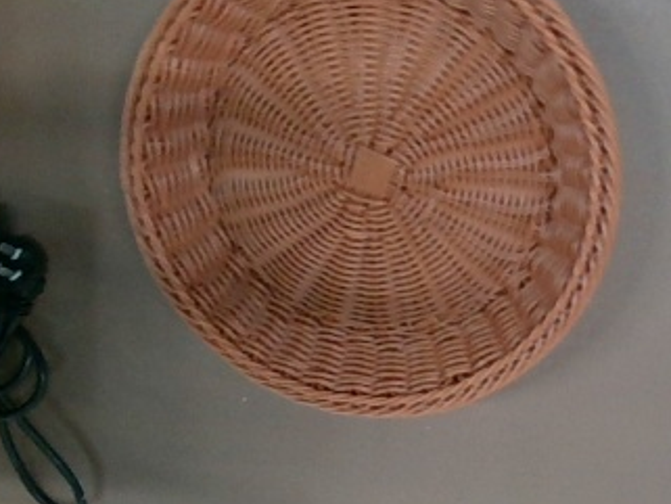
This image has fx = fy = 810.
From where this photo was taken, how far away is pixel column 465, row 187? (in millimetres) 497
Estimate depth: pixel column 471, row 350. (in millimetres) 504
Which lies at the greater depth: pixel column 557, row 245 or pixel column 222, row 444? pixel column 222, row 444
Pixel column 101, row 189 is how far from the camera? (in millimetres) 581
